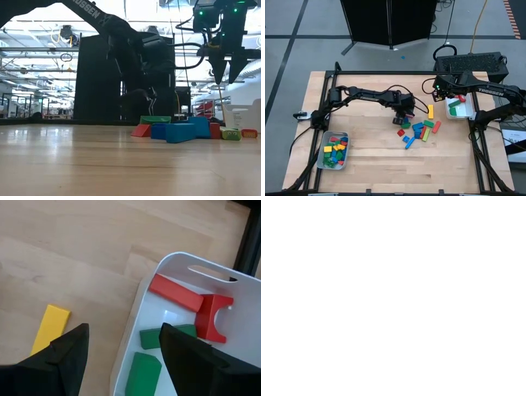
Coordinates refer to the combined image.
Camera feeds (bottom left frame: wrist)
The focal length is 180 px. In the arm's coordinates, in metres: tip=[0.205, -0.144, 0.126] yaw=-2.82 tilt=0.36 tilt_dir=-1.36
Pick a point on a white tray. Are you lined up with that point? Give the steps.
White tray: at (255, 309)
Spot straight below the gripper: (113, 311)
Error right in the image: about 0.163 m
Error up in the image: about 0.007 m
Image right, in the arm's axes = (cos(yaw), sin(yaw)) = (cos(-2.82), sin(-2.82)) = (-0.949, -0.316)
Image up, in the arm's axes = (-sin(yaw), cos(yaw)) = (0.316, -0.949)
Move = error right * image right + error up * image up = 0.163 * (-0.949, -0.316) + 0.007 * (0.316, -0.949) = (-0.152, -0.058) m
Target = tip + move = (0.205, -0.144) + (-0.152, -0.058) = (0.053, -0.202) m
Distance to move = sqrt((-0.152)^2 + (-0.058)^2) = 0.163 m
Lined up (within 0.02 m)? 0.163 >= 0.02, so no
